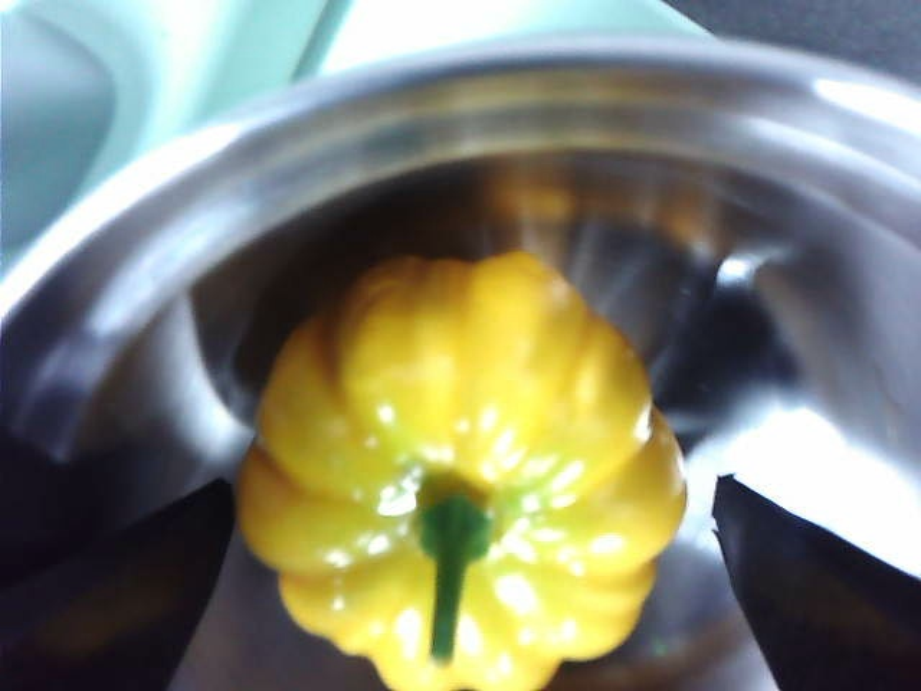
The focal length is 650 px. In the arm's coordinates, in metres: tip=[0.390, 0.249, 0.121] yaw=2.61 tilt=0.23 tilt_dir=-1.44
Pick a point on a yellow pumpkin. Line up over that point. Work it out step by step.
Yellow pumpkin: at (461, 418)
Spot straight below the gripper: (477, 499)
Error right in the image ≈ 0.001 m
Error up in the image ≈ 0.025 m
Image right, in the arm's axes = (cos(yaw), sin(yaw)) = (cos(2.61), sin(2.61)) = (-0.862, 0.507)
Image up, in the arm's axes = (-sin(yaw), cos(yaw)) = (-0.507, -0.862)
Move = error right × image right + error up × image up = 0.001 × (-0.862, 0.507) + 0.025 × (-0.507, -0.862) = (-0.014, -0.021) m
Goal = tip + move = (0.390, 0.249) + (-0.014, -0.021) = (0.376, 0.228) m
Distance to move = √((-0.014)² + (-0.021)²) = 0.025 m
Lined up to begin with (within 0.02 m)? 0.025 ≥ 0.02, so no
